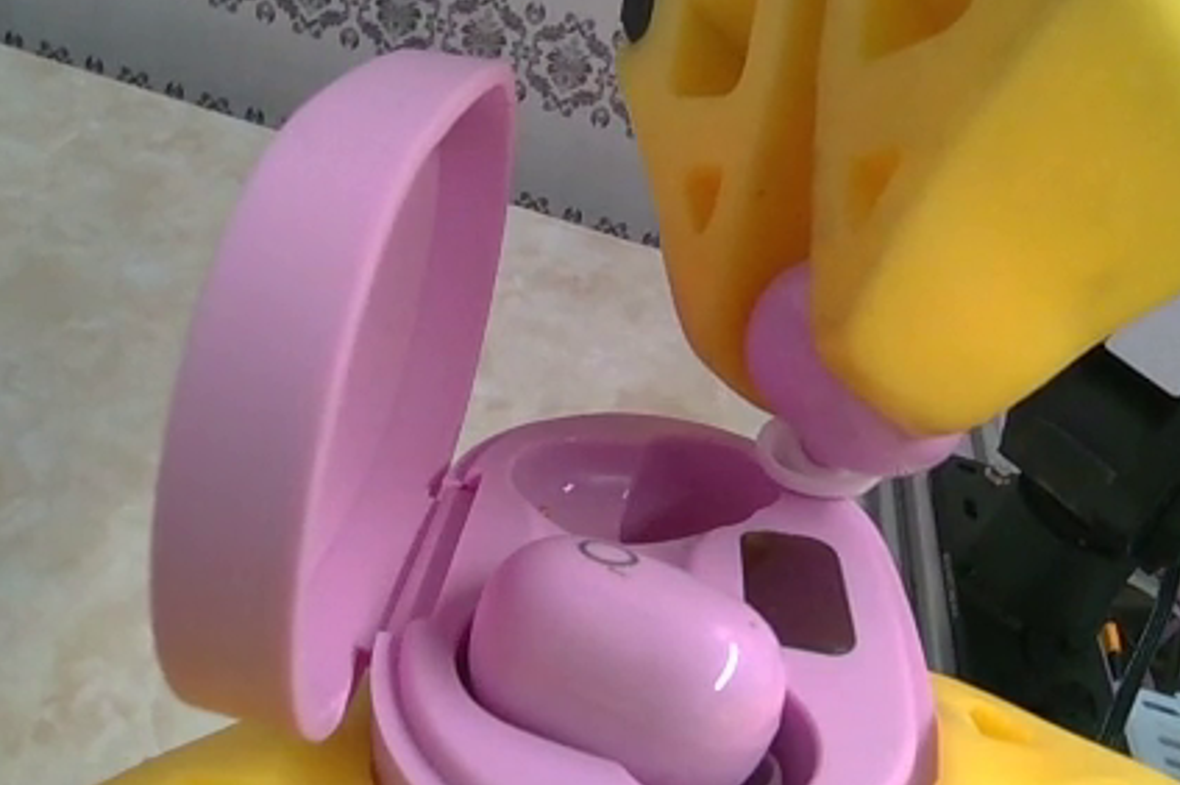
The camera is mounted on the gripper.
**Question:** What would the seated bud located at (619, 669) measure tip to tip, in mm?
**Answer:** I'd put the seated bud located at (619, 669) at 21 mm.

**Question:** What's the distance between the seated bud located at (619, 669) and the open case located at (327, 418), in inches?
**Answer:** That's roughly 1.0 in.

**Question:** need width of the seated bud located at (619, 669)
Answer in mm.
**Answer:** It's about 13 mm across.

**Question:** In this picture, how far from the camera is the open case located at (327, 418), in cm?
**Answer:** Estimated at 5.5 cm.

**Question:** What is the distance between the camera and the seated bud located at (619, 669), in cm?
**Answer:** It's roughly 6.7 cm from the lens.

